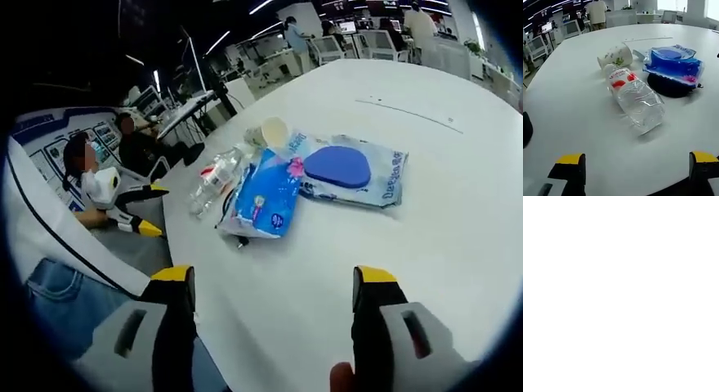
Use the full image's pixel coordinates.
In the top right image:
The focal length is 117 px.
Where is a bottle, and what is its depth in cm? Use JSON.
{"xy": [635, 99], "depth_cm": 18.0}
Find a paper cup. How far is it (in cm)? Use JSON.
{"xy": [616, 57], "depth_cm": 27.9}
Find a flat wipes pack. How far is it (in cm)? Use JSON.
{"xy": [675, 66], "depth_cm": 25.4}
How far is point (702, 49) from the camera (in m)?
0.469
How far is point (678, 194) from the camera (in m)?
0.112
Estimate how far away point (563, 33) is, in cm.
194.9
